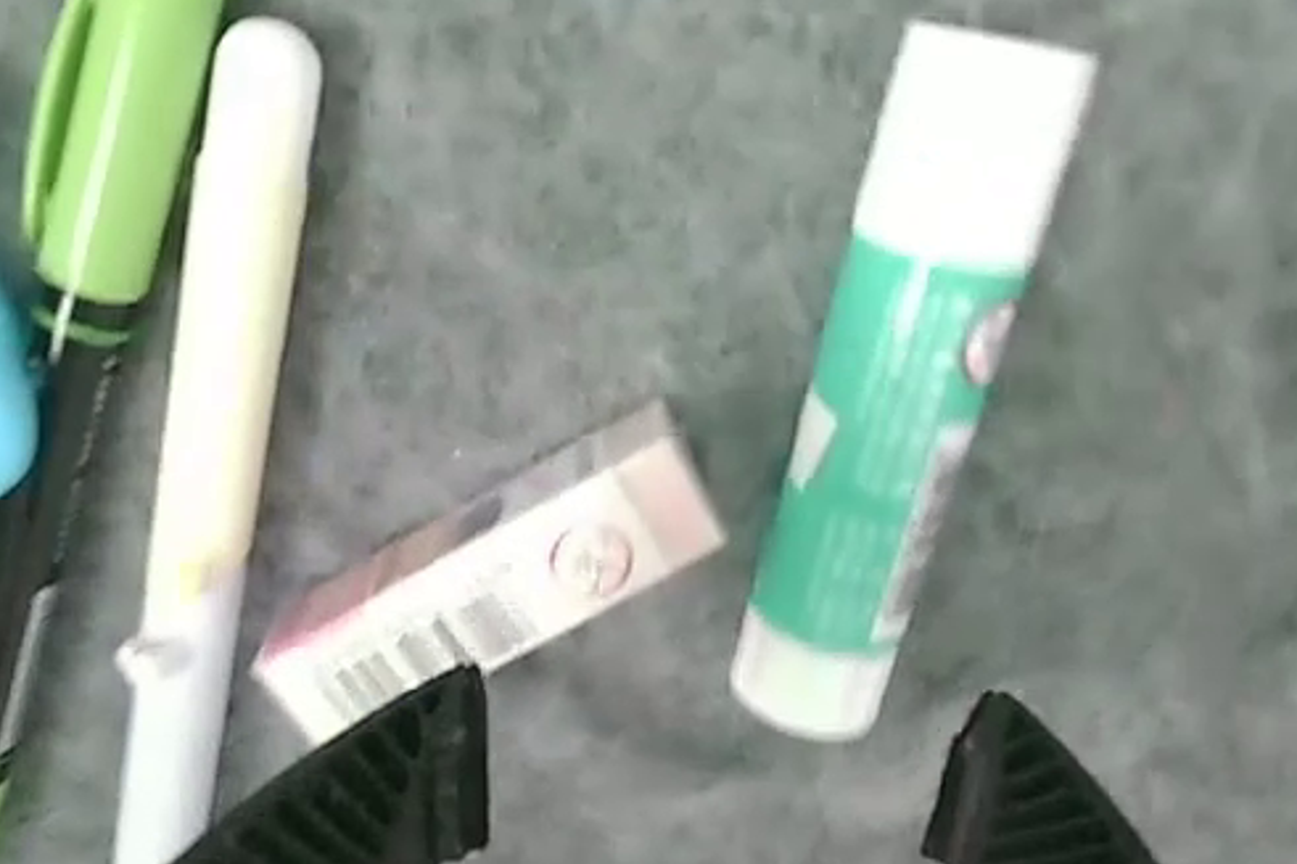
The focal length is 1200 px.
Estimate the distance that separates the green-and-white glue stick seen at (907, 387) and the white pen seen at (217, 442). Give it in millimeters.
84 millimeters
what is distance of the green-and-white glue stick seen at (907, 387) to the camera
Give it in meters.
0.141 meters
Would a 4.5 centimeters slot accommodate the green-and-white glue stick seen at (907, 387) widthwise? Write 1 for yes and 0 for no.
1
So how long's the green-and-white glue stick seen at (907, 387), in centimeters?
8.7 centimeters
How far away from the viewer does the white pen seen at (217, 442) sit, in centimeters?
14.9 centimeters
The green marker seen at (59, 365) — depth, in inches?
5.8 inches
